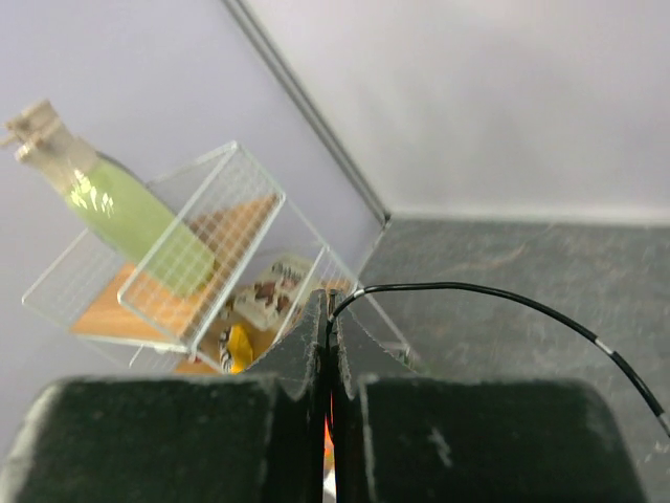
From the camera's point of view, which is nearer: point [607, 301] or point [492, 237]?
point [607, 301]
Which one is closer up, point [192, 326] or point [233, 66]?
point [192, 326]
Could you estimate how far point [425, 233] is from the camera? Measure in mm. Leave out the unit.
913
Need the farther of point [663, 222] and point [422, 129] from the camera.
point [422, 129]
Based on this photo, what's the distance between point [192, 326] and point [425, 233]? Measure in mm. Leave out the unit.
651
